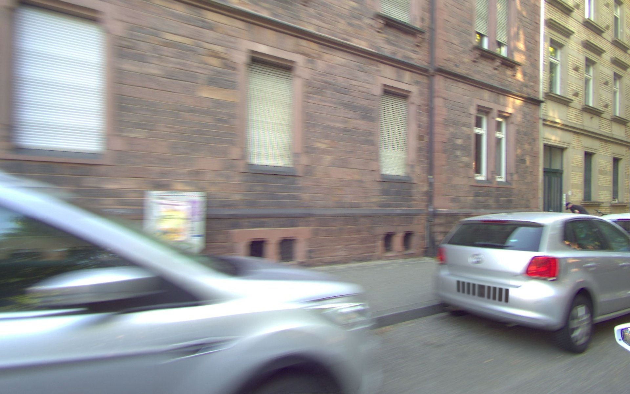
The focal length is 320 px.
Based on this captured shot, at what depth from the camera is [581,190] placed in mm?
13412

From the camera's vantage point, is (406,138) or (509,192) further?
(509,192)

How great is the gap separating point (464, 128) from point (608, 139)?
408 inches

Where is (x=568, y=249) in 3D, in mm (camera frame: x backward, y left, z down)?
(-3639, -2823, 536)

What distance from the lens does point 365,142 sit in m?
7.37

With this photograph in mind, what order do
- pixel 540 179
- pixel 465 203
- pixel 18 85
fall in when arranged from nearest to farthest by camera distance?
pixel 18 85, pixel 465 203, pixel 540 179

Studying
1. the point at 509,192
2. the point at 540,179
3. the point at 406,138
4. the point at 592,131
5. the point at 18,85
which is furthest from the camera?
the point at 592,131

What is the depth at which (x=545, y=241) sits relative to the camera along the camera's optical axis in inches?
139

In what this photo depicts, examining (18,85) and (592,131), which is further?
(592,131)

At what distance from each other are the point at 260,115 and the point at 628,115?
1829 cm

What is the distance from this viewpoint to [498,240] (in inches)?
147

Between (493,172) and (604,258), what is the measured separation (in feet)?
21.9

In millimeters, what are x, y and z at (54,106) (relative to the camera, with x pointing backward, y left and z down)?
(-4685, 3808, -1294)

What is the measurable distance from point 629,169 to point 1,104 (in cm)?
2204

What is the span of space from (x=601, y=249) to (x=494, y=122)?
749cm

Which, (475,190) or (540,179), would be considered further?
(540,179)

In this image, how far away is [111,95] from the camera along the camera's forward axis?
493cm

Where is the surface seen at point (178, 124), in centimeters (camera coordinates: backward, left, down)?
(-534, 230, -118)

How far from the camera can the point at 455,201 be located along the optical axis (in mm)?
8668

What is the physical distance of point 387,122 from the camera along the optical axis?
7.97 meters

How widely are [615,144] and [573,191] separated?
471 cm

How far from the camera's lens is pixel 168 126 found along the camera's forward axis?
5.29 metres

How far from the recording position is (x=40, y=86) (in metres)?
4.62
